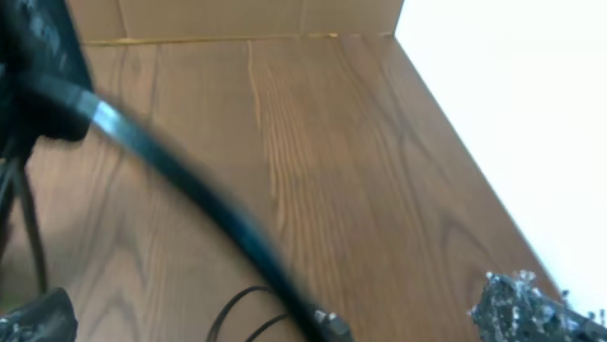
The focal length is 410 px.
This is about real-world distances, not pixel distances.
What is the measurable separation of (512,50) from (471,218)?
0.815ft

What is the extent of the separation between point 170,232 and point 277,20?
0.552m

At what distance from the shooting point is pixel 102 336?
0.459 metres

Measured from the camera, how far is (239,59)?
0.863 metres

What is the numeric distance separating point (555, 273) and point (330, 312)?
1.002ft

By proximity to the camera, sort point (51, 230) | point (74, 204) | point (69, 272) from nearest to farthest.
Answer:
point (69, 272) < point (51, 230) < point (74, 204)

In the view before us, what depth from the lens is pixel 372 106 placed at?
79.6 cm

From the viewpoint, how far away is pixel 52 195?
58.5 cm

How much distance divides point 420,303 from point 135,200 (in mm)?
421

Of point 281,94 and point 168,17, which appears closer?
point 281,94

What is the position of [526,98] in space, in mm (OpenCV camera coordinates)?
(306, -100, 598)

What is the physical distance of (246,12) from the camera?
87.6 centimetres

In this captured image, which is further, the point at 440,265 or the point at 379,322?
the point at 440,265

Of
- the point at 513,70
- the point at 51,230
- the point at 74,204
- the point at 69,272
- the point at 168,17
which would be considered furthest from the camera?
the point at 168,17

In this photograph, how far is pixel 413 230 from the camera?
611mm

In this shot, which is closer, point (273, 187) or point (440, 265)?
point (440, 265)

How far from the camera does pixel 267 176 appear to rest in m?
0.653

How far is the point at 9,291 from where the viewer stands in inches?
18.95

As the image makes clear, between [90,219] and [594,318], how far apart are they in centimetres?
66.0

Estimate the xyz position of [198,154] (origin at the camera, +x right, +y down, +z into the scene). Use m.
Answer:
(-0.173, -0.027, 0.668)

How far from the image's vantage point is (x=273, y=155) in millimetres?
683

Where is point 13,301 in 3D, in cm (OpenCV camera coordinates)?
(-35.9, 16.2, 47.3)

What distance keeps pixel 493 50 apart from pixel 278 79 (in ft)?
1.242
